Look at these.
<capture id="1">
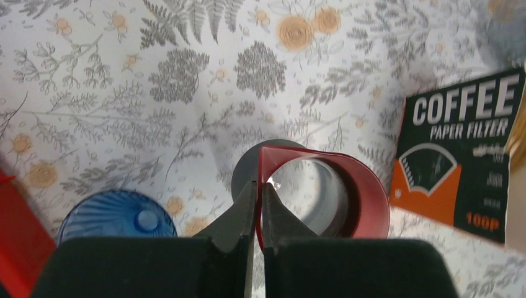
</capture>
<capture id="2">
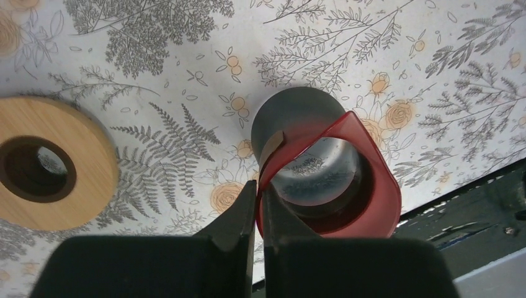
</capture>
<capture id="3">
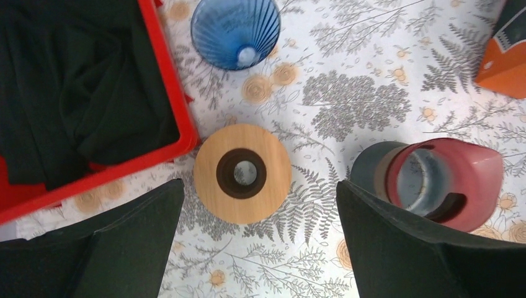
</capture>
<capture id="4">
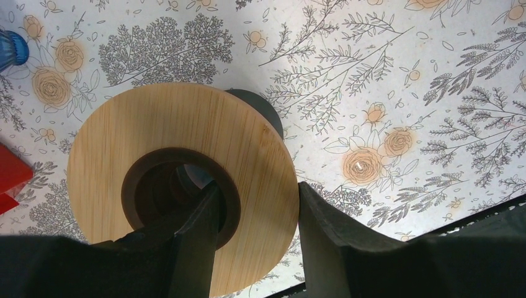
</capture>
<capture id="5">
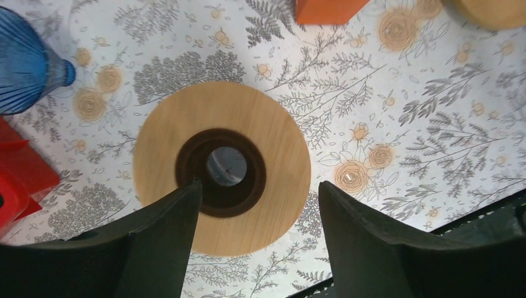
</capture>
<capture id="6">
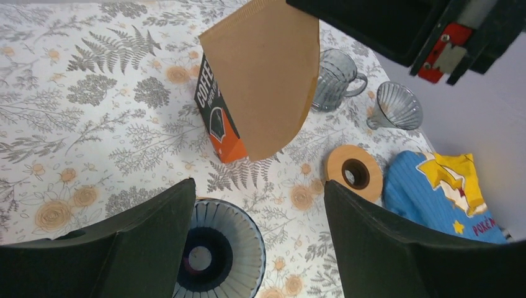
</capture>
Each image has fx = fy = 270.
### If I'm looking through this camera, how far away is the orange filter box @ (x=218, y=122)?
around 40.9 centimetres

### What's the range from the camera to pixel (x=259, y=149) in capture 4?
around 12.3 centimetres

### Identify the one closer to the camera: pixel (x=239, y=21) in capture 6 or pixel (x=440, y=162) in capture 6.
pixel (x=239, y=21) in capture 6

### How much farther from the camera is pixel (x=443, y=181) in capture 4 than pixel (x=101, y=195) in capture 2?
4.1 centimetres

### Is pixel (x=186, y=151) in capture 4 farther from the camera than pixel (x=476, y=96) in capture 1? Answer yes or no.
no

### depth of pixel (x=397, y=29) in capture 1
around 31.4 centimetres

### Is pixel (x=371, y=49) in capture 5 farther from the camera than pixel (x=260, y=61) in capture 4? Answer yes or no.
yes

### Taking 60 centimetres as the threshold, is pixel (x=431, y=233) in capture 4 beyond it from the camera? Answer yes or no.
no

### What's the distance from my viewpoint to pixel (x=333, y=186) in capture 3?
around 32.9 centimetres

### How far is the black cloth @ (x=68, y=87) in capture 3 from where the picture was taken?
around 29.1 centimetres

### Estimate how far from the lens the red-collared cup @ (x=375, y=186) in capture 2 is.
around 16.0 centimetres

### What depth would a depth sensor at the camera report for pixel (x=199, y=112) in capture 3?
around 35.8 centimetres

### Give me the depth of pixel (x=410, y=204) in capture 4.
around 28.4 centimetres

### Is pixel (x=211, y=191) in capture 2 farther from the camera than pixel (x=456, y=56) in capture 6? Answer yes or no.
yes

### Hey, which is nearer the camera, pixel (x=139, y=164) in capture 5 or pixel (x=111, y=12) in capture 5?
pixel (x=139, y=164) in capture 5

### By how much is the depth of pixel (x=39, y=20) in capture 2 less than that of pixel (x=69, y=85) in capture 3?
8.5 centimetres

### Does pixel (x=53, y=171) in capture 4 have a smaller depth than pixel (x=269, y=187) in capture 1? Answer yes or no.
no

